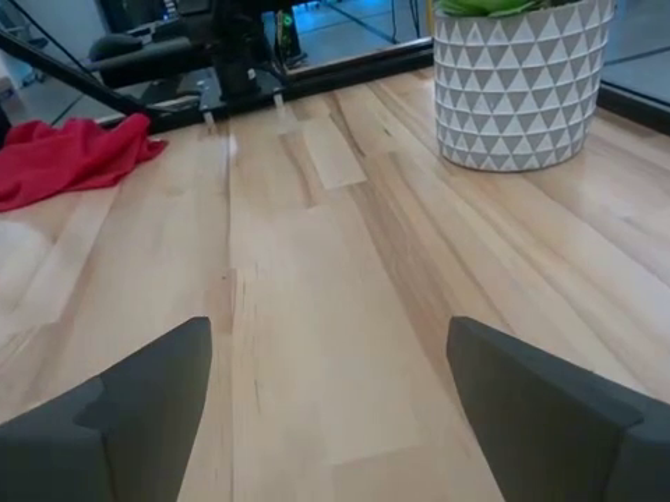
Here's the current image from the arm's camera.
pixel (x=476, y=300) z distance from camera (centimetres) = 29
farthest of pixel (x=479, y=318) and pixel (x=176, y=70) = pixel (x=176, y=70)
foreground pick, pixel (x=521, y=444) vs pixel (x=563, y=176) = pixel (x=521, y=444)
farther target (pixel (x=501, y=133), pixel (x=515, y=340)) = pixel (x=501, y=133)
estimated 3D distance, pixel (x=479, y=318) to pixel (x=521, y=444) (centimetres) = 20
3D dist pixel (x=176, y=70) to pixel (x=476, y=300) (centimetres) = 88
